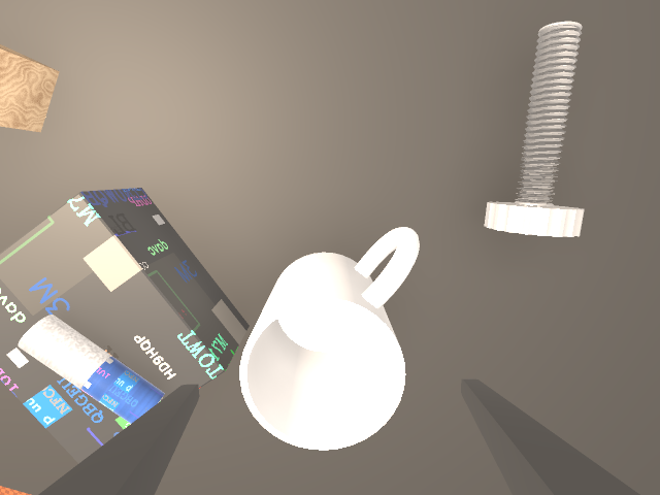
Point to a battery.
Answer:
[90, 368]

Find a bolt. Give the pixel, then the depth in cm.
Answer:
[543, 141], 20.1 cm

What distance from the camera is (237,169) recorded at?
9.17 inches

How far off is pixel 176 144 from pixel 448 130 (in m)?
0.163

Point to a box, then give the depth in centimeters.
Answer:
(114,304), 18.5 centimeters

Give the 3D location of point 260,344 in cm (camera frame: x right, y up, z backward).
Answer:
(-3.4, -4.8, -19.0)

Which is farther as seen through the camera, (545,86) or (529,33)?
(529,33)

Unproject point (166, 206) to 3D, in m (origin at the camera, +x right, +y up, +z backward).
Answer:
(-0.101, 0.025, -0.237)

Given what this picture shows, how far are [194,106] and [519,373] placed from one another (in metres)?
0.269

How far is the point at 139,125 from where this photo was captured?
228 millimetres

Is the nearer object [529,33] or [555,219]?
[555,219]

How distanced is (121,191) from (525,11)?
24.7cm

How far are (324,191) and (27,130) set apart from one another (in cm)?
18.0

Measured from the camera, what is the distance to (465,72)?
0.223m

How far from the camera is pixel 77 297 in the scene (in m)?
0.184

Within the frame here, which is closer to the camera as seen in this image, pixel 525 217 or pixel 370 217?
pixel 525 217

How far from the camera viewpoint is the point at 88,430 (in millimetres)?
197

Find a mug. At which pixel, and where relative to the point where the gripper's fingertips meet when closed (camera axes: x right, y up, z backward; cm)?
(329, 350), offset (0.0, -2.8, -14.3)

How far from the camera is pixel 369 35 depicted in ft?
0.719

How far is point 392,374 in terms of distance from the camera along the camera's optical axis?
0.171m

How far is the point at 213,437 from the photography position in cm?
26.6
